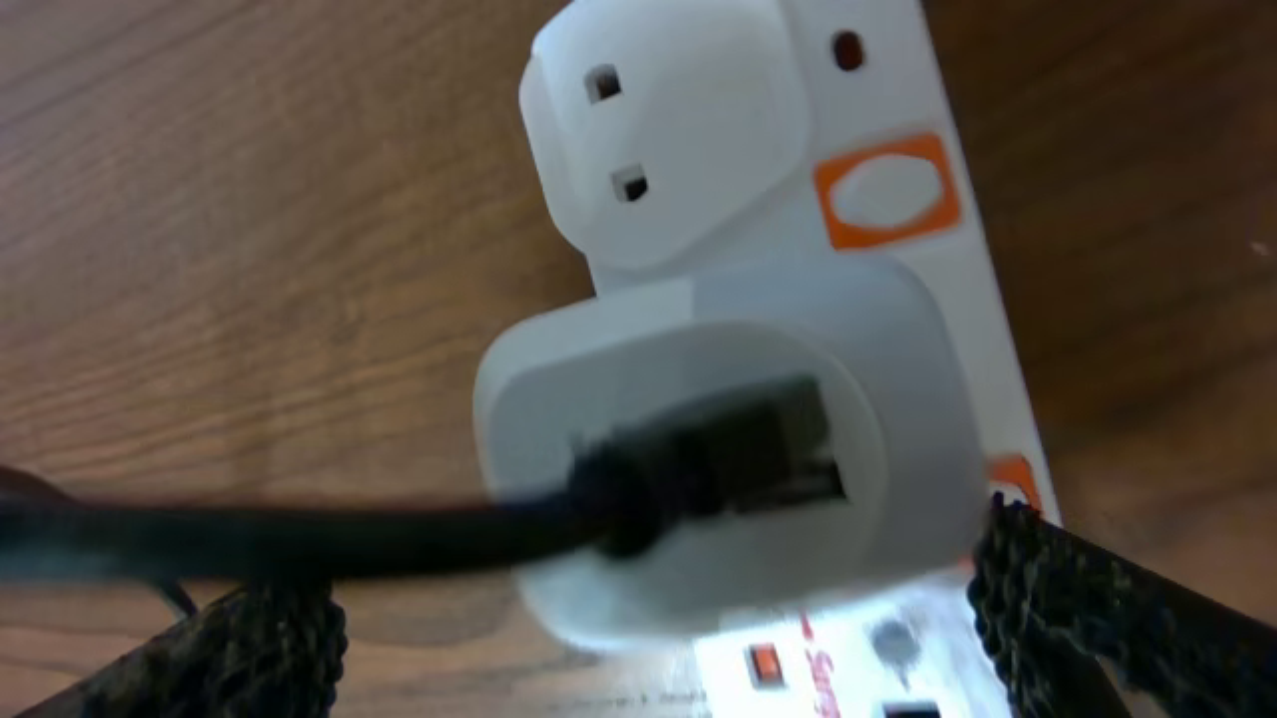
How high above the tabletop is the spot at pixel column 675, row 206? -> 29mm
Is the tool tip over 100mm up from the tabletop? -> no
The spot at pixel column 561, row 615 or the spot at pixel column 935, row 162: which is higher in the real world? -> the spot at pixel column 561, row 615
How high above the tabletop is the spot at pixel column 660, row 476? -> 93mm
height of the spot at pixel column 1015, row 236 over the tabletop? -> 0mm
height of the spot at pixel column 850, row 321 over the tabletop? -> 56mm
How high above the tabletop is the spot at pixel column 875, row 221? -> 26mm
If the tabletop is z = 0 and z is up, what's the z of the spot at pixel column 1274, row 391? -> 0mm
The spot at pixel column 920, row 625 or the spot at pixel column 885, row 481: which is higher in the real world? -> the spot at pixel column 885, row 481
